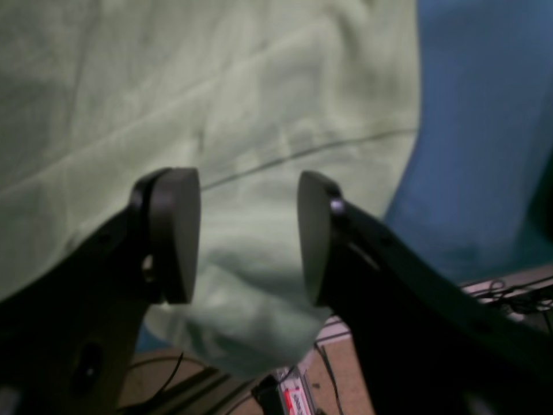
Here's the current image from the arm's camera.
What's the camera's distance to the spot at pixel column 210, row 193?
About 19.7 cm.
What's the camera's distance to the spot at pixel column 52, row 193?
About 25.9 cm.
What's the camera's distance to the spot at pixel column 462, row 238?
About 15.6 cm.
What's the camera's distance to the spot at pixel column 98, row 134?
About 24.9 cm.
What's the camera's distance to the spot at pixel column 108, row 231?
About 7.7 cm.
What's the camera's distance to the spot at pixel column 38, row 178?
About 27.0 cm.
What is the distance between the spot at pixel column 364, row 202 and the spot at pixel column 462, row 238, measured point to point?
About 4.6 cm.
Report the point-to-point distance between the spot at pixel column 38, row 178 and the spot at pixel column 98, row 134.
About 8.1 cm.
